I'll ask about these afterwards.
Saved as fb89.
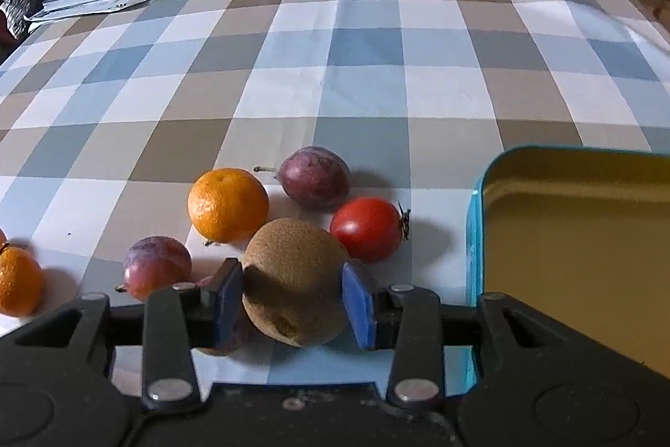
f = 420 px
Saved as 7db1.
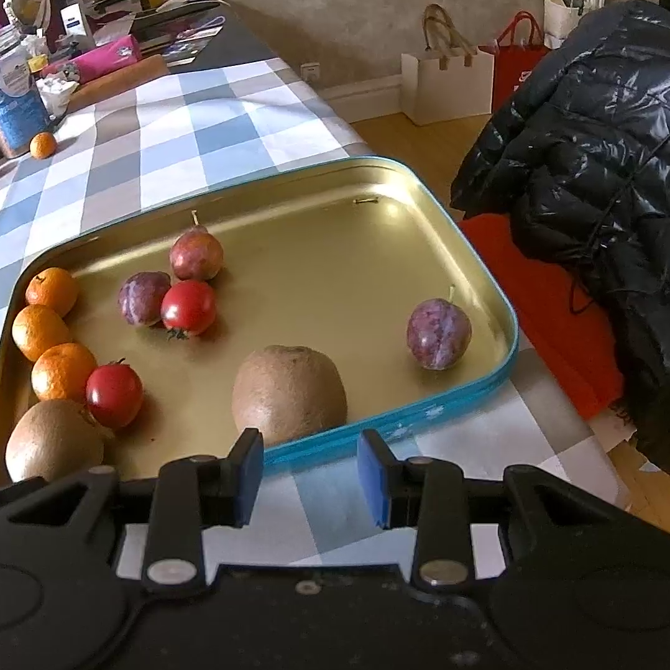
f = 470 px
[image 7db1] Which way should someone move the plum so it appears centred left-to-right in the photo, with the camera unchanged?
left
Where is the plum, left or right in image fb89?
left
